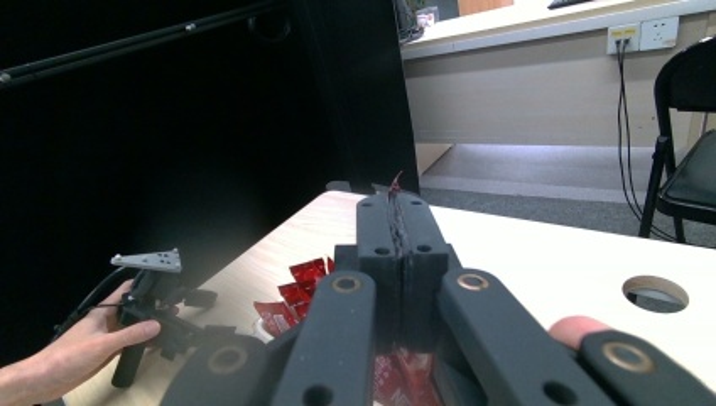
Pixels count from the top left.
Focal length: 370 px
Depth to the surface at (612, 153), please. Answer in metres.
approx. 1.758 metres
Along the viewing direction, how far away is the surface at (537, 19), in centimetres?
approx. 134.2 centimetres
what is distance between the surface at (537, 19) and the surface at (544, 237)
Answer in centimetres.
approx. 120.8 centimetres
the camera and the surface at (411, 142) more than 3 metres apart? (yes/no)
no
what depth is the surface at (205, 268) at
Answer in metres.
approx. 1.483 metres
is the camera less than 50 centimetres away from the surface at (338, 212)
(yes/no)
no
